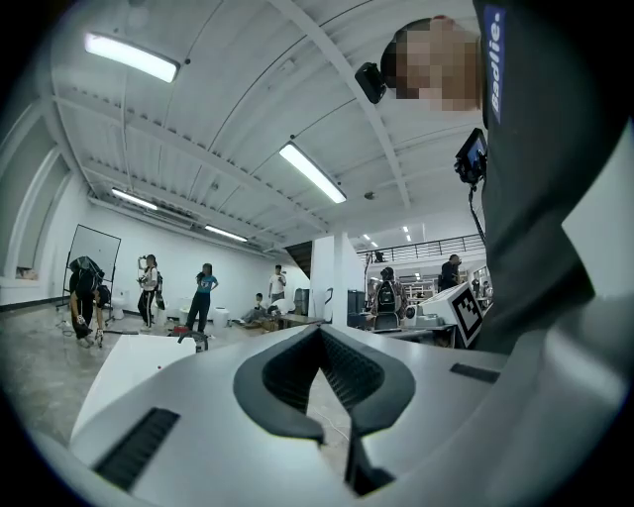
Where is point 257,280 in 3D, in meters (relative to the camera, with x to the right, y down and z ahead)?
(-2.382, 1.103, 5.673)

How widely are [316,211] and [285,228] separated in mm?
1335

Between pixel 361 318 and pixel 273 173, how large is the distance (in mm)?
2792

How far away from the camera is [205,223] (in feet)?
12.270

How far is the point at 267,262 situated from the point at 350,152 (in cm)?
538.7

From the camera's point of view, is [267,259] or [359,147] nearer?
[359,147]

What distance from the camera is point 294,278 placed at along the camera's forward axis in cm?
624.8

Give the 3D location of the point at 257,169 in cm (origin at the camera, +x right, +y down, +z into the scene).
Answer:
(-94.6, -131.9, 209.8)

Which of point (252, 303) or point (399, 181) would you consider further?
point (252, 303)

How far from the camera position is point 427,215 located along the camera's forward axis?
7.840 feet

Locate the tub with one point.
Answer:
(130,368)

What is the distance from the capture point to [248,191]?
2.623 metres

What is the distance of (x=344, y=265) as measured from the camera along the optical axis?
128.07 inches

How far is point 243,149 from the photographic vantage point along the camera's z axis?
170.0 centimetres

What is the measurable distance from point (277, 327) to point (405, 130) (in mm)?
4952

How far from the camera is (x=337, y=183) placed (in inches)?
93.43

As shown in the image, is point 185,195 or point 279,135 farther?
point 185,195

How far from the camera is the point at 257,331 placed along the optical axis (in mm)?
4029
